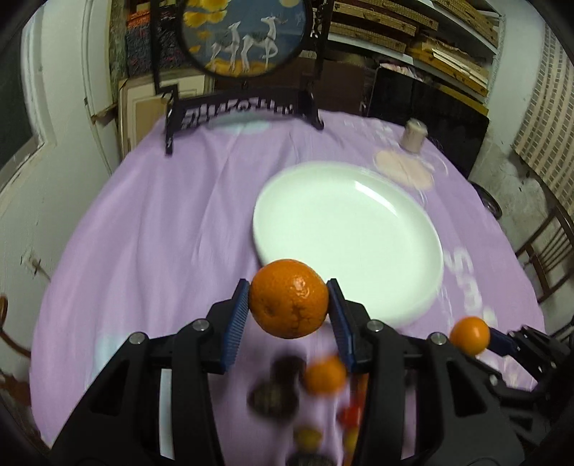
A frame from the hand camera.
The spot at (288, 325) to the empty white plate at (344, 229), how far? Roughly 21.1 centimeters in a straight line.
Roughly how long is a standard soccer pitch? A standard soccer pitch is roughly 105 metres long.
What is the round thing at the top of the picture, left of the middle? It is a round, dark panel in a black stand, painted with pale animals and yellow shapes.
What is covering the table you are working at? The table is covered with a light purple cloth that has pale patterns on it.
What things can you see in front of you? I can see a white plate, an orange fruit in my gripper, several other fruits or vegetables, a purple cloth, a round painted panel and some chairs.
